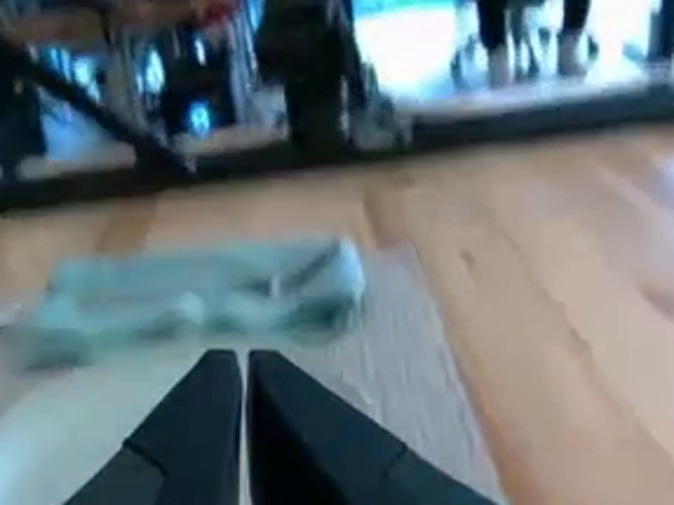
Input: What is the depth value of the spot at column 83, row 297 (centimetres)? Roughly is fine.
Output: 58
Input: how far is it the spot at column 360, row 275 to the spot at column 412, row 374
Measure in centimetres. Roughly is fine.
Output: 13
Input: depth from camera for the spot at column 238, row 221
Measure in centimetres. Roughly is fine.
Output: 72
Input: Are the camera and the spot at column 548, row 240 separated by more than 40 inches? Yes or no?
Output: No.
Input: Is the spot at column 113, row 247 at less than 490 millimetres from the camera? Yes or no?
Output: No.
